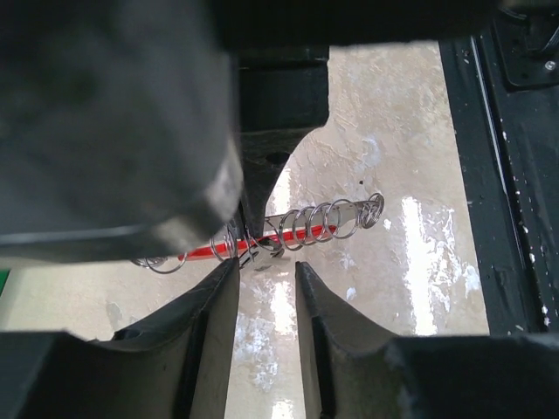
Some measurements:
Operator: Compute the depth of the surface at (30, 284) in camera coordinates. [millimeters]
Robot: 341 mm
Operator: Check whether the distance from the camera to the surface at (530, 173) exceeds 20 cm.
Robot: Yes
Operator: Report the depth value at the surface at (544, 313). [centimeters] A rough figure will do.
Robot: 27 cm
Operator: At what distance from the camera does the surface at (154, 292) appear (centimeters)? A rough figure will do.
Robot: 32 cm
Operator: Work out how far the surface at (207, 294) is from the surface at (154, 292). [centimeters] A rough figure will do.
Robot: 25 cm
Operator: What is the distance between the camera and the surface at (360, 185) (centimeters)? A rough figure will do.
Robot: 32 cm
